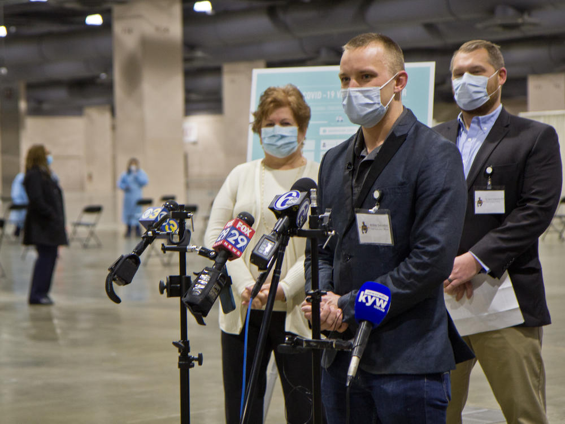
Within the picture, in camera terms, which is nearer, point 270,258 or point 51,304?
point 270,258

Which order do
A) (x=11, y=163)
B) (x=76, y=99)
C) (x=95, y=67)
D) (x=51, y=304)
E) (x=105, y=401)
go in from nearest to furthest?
(x=105, y=401), (x=51, y=304), (x=11, y=163), (x=95, y=67), (x=76, y=99)

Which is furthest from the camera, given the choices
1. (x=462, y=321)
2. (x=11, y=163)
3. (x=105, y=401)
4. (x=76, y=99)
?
(x=76, y=99)

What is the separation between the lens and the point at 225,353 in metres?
2.83

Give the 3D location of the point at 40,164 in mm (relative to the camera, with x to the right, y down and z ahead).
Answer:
(-2462, -481, 7609)

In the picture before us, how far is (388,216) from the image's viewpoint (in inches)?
72.9

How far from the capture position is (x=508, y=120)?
2652 millimetres

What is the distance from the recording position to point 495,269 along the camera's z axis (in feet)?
8.21

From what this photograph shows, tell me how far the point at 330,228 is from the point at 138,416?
2.55m

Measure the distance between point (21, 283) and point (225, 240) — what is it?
26.5 feet

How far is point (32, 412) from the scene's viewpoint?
4152 millimetres

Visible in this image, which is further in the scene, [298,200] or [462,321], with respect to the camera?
[462,321]

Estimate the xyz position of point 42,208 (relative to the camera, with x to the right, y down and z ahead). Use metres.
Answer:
(-2.39, -0.04, 7.43)

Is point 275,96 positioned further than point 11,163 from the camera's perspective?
No

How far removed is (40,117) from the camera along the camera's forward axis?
35.2 metres

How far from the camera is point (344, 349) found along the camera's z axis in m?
1.80

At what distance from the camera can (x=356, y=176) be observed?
78.8 inches

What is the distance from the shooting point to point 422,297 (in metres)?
1.85

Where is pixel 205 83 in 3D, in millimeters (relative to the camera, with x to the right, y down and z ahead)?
(-2626, -4390, 25609)

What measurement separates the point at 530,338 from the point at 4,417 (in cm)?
286

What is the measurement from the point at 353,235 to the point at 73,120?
35770mm

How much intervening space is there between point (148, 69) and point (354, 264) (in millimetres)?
14945

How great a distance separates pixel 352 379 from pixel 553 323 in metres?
5.24
